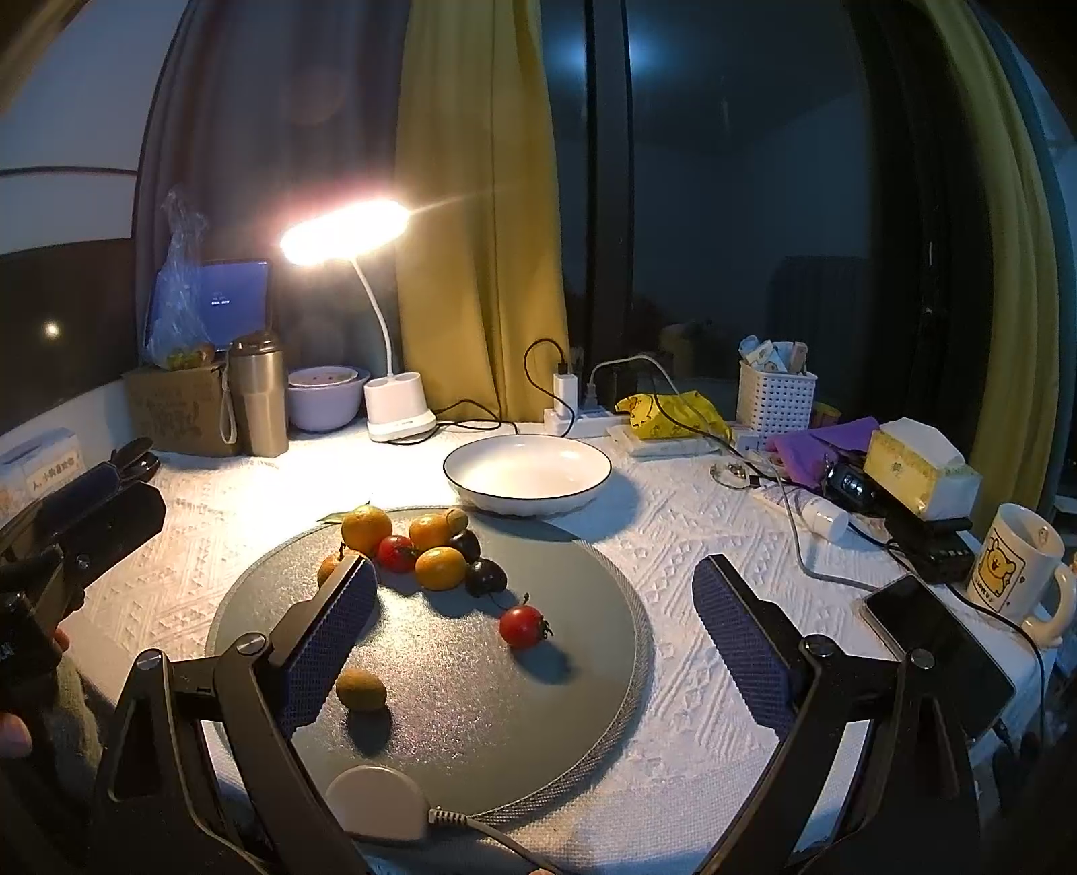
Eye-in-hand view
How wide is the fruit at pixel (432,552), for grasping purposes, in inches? 1.5 inches
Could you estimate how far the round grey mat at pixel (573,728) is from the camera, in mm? 180 millimetres
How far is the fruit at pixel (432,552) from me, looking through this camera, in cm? 28.5 centimetres
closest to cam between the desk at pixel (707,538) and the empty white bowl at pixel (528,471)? the desk
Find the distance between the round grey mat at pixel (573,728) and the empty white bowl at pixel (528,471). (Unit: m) 0.320 metres
